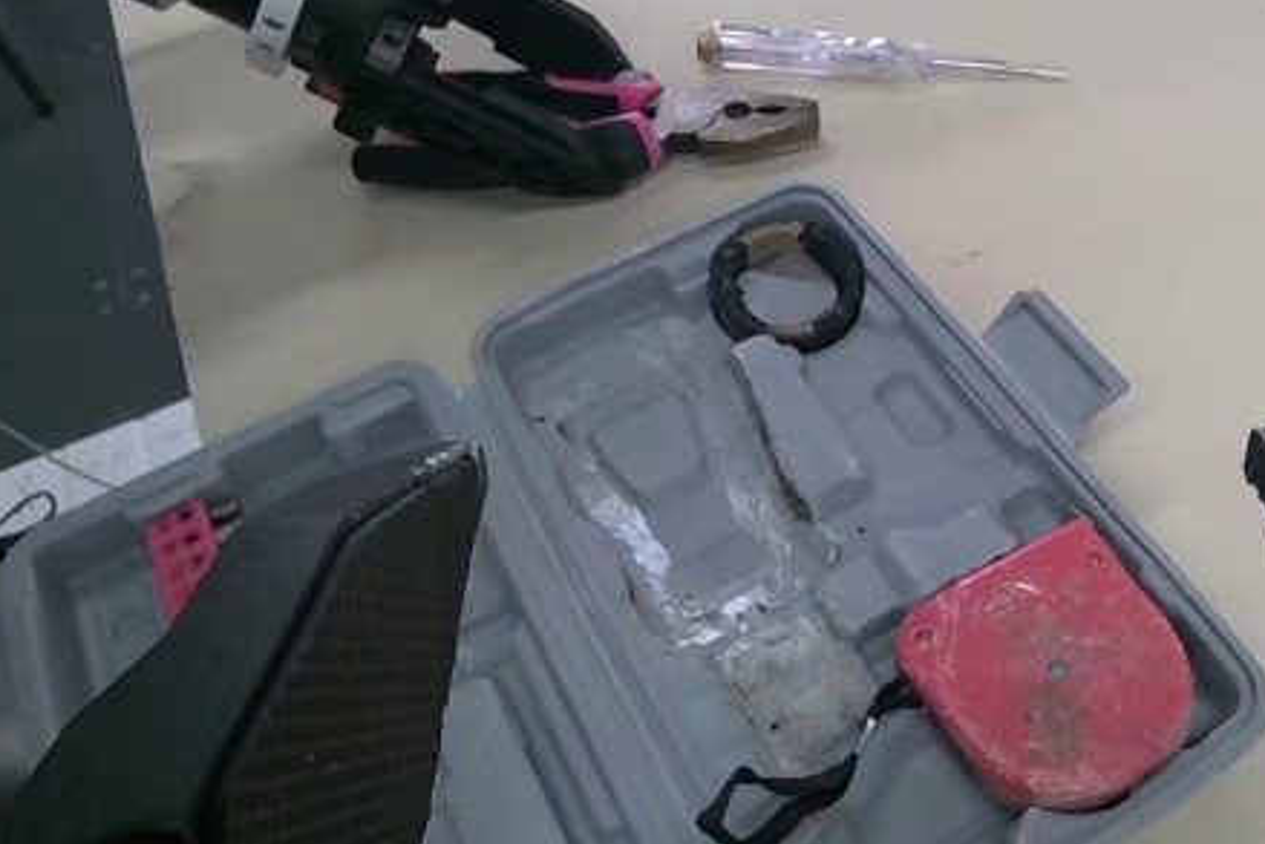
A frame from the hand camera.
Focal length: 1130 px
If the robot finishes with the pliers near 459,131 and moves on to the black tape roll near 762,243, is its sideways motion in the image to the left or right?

right

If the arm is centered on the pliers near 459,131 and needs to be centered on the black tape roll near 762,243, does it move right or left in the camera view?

right

